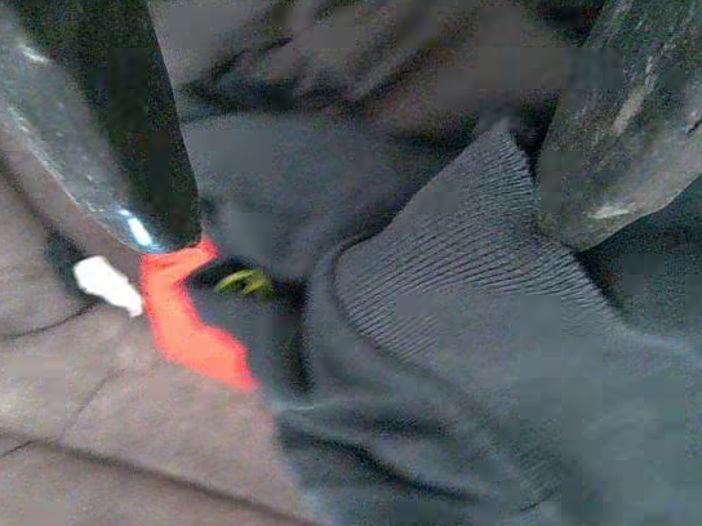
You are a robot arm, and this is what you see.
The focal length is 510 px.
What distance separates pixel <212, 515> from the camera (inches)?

36.6 inches.

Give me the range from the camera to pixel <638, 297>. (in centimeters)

9.4 centimeters.

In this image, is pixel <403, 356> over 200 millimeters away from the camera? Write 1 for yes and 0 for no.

0

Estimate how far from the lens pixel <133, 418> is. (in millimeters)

981 millimeters.

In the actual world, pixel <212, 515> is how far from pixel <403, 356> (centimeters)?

96.6 centimeters.

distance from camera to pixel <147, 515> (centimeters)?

93.8 centimeters.

